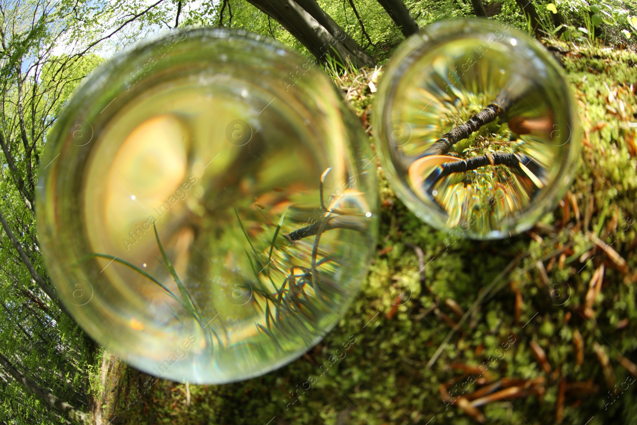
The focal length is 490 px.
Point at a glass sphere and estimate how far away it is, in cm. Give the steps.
Position in the image: (208, 204)
Edges: (203, 380), (211, 28)
Apparent size = √((211 - 203)² + (380 - 28)²) = 352 px
Physical size ≈ 8.0 cm
Depth = focal length × physical size / apparent size = 490 × 8.0 / 352 = 11.1 cm
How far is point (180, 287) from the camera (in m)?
0.113
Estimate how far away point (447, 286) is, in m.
0.110
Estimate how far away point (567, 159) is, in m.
0.109
